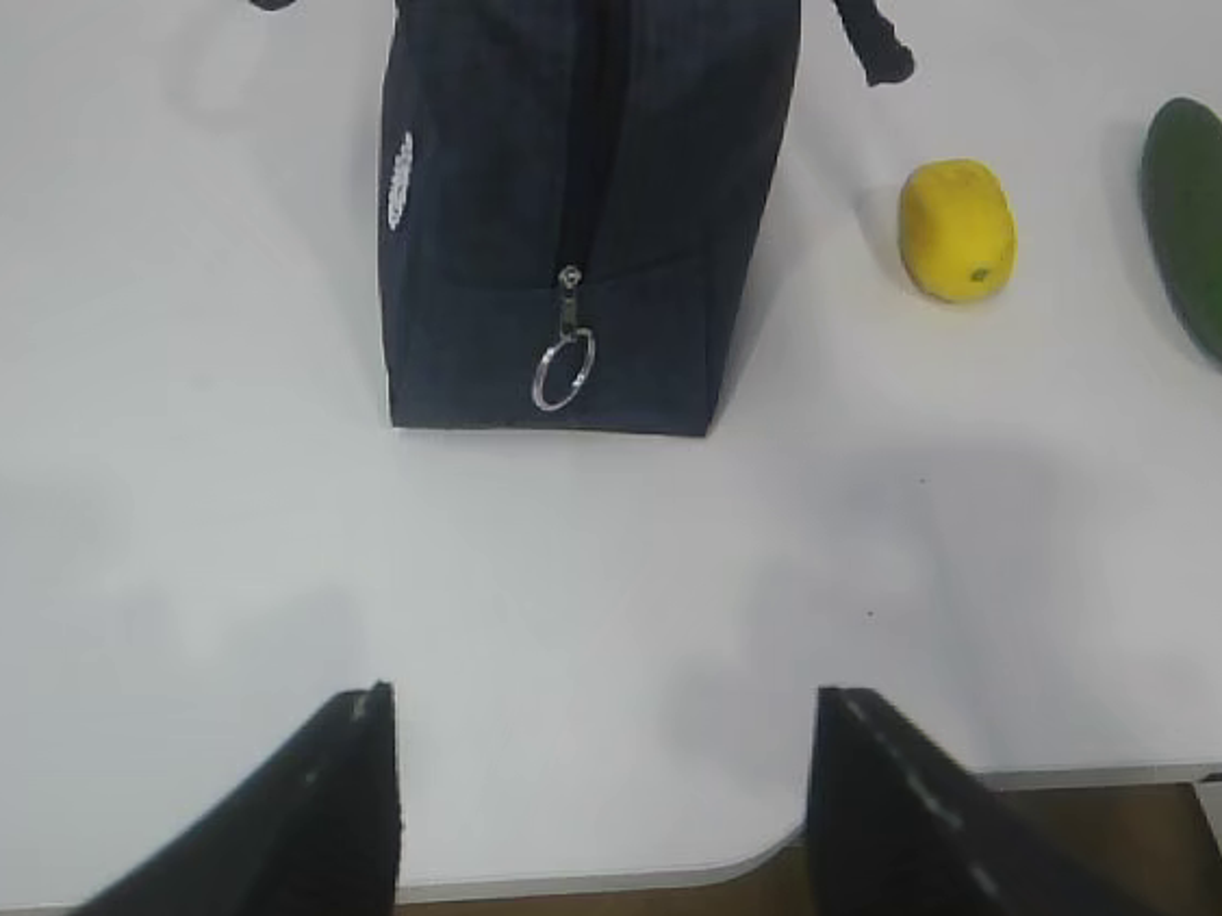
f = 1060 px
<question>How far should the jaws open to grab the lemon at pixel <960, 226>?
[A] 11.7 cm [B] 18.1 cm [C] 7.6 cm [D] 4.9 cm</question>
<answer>D</answer>
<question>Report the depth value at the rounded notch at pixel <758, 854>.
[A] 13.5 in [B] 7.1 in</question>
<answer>A</answer>
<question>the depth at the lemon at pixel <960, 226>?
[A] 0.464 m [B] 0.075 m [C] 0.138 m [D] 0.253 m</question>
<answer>A</answer>
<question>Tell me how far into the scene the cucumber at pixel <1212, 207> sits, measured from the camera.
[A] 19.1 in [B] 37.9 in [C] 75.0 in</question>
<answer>A</answer>
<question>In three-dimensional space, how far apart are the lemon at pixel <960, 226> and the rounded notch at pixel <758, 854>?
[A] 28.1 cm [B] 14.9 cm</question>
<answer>A</answer>
